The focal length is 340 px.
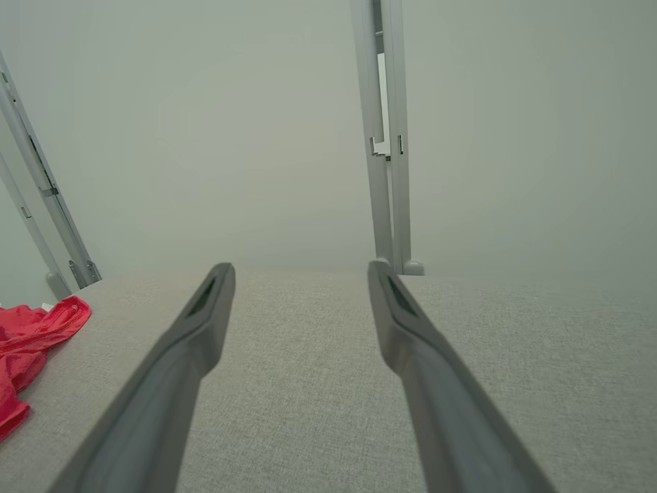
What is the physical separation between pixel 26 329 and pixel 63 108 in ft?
2.393

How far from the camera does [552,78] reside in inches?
21.88

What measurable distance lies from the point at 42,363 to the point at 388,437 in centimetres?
38.8

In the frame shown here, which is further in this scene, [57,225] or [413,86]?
[57,225]

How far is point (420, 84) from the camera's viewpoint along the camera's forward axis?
1.993 feet

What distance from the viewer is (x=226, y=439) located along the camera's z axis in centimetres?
24.8

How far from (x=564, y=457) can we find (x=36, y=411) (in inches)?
17.22

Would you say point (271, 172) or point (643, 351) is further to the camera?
point (271, 172)

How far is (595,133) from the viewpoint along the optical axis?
57.0 centimetres

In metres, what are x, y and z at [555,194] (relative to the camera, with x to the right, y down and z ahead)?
(0.391, -0.090, 0.624)

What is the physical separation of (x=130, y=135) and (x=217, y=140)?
0.861 ft

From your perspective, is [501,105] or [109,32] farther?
[109,32]

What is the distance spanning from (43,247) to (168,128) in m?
0.604

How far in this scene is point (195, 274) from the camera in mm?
545

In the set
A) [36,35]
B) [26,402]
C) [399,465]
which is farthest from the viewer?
[36,35]

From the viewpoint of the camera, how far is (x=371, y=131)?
2.205ft

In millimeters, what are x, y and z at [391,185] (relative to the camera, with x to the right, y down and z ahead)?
(128, -124, 705)

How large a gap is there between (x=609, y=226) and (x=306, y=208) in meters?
0.556

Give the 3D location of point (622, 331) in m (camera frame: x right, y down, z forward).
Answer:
(0.255, 0.074, 0.315)

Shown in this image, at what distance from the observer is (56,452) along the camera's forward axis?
0.252 metres

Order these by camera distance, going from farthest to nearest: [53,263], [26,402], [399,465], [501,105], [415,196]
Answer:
[53,263] > [415,196] > [501,105] > [26,402] > [399,465]

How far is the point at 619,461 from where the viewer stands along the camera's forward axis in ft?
0.691

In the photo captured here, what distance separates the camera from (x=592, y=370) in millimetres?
276
